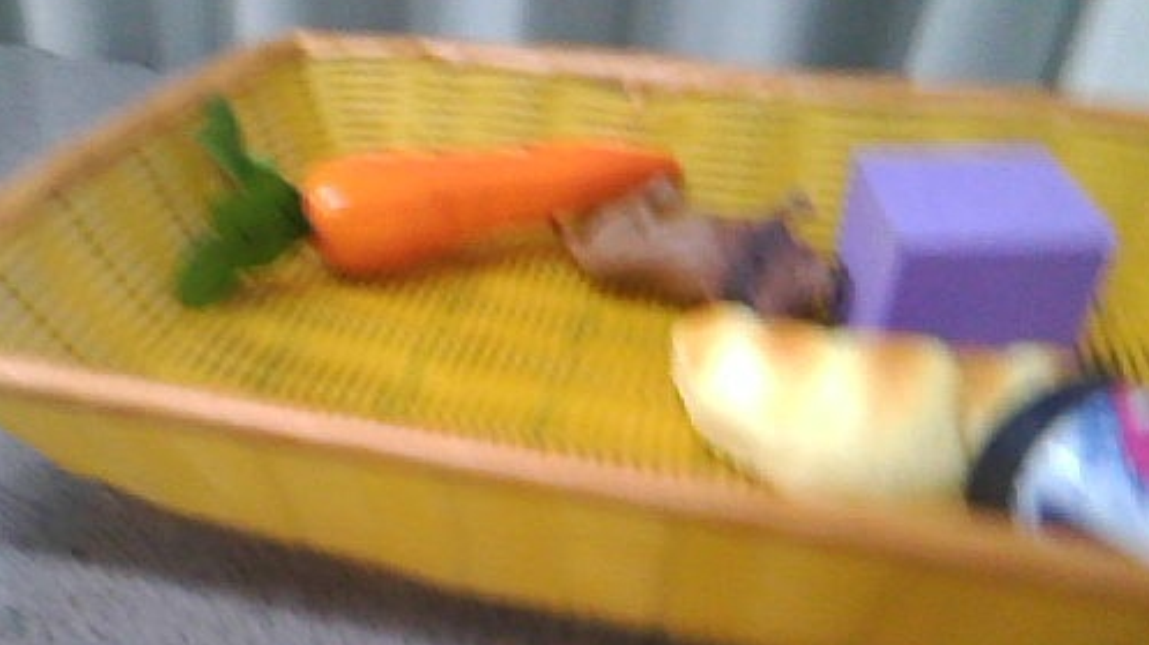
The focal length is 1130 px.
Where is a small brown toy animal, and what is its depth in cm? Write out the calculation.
Position in the image: (643, 243)
Edges: (557, 226), (836, 264)
Apparent size = sqrt((836 - 557)^2 + (264 - 226)^2) = 282 px
Actual size ≈ 10.4 cm
Distance from the camera = focal length * actual size / apparent size = 1130 * 10.4 / 282 = 41.7 cm
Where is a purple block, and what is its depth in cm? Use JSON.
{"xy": [974, 243], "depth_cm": 32.0}
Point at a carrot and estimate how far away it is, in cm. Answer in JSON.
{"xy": [382, 209], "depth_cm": 40.2}
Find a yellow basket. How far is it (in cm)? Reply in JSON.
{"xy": [567, 491], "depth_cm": 20.9}
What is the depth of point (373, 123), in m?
0.470
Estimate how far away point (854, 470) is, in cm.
27.7
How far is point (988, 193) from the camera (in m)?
0.339
